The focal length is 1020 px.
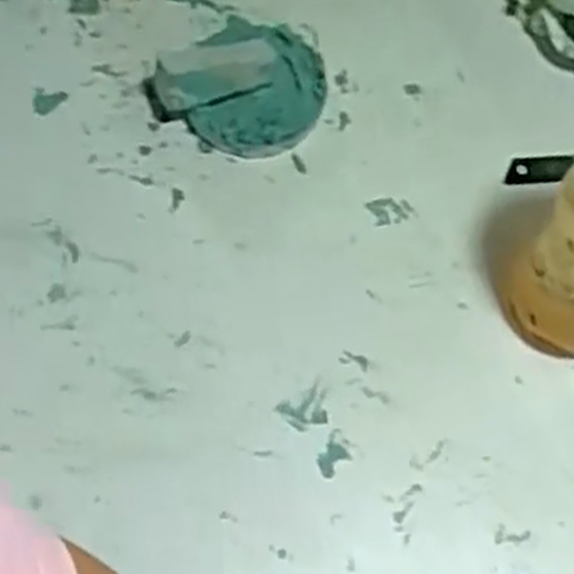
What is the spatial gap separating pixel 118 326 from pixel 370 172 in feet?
0.553

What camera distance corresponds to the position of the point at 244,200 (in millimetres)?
574

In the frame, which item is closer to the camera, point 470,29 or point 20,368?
point 20,368

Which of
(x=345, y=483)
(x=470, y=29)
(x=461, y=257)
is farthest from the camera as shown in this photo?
(x=470, y=29)

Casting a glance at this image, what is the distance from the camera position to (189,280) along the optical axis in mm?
553

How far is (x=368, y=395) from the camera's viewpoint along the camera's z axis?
0.535 metres

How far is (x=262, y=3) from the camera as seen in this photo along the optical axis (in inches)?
24.96

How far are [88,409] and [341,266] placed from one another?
0.157 m

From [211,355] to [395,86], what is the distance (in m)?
0.202

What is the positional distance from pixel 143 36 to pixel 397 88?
0.158m

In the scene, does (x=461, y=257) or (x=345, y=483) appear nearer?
(x=345, y=483)

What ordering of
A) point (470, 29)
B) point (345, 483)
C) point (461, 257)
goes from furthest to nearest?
point (470, 29) > point (461, 257) > point (345, 483)

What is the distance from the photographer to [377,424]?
20.87 inches

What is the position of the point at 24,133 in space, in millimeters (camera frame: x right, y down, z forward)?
(-155, -90, 587)

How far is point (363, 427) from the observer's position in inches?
20.79

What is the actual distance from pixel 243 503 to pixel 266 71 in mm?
245

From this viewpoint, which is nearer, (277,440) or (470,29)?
(277,440)

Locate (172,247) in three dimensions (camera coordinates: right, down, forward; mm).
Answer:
(-63, -22, 557)

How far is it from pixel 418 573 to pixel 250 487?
9.0 centimetres

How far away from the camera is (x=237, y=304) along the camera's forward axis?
21.61 inches

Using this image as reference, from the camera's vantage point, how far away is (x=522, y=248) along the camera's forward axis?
0.530 meters

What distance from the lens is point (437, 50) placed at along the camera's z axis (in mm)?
619

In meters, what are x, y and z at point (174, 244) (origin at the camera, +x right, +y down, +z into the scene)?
(-0.062, -0.023, 0.558)
